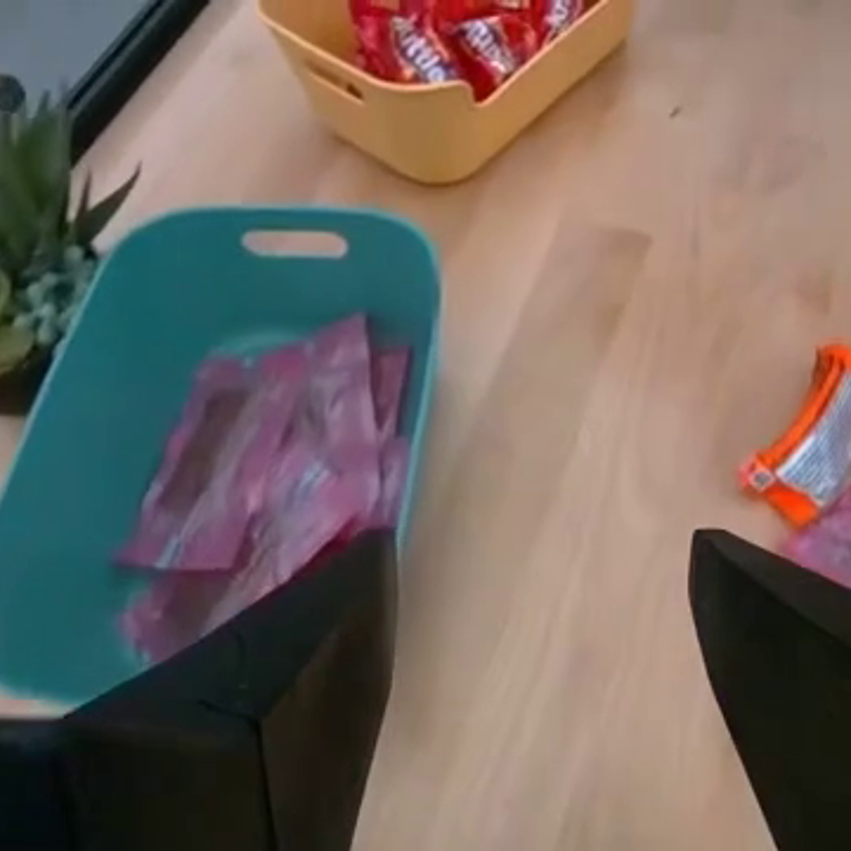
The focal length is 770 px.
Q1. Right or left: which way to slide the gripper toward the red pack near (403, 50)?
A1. Left.

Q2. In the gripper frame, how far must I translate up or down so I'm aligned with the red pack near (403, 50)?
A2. 0.109 metres up.

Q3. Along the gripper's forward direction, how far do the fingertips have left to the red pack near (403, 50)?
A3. 0.367 metres.

